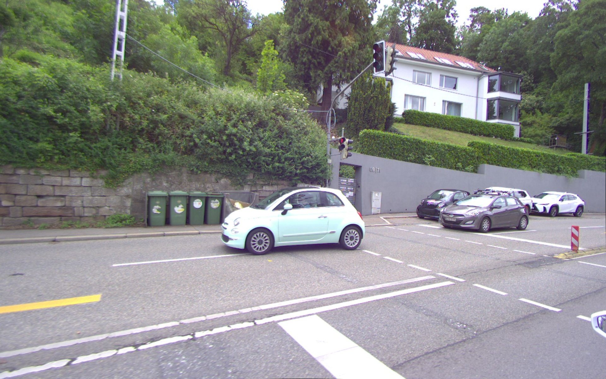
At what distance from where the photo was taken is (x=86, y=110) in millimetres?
10455

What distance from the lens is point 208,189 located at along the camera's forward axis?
34.3ft

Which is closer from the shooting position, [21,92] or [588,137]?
[21,92]

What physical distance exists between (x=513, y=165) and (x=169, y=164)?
23.8m

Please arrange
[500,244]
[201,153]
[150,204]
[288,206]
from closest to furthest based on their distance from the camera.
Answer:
[288,206] → [500,244] → [150,204] → [201,153]

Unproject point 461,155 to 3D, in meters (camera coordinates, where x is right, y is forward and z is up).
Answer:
(10.67, 21.20, 2.39)

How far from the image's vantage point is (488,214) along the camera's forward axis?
1210 cm

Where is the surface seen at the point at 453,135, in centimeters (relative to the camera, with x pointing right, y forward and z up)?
(1404, 2952, 512)

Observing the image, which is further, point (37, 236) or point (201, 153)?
point (201, 153)

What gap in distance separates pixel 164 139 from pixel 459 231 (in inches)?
420

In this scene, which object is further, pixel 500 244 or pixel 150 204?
pixel 150 204

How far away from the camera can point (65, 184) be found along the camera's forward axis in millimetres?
8944

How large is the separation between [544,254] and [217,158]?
1020 centimetres

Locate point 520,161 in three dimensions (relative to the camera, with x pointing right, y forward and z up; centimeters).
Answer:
(1626, 2346, 216)

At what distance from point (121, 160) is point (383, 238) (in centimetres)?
838

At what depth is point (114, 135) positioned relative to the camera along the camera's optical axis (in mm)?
9780

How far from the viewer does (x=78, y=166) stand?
9.00m

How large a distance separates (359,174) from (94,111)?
39.3ft

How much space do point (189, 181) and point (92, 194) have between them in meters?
2.81

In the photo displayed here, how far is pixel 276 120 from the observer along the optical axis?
522 inches

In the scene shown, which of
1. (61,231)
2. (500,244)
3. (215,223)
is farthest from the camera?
(215,223)

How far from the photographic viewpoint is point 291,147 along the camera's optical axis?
12.6 meters

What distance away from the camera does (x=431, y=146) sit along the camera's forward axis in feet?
65.4
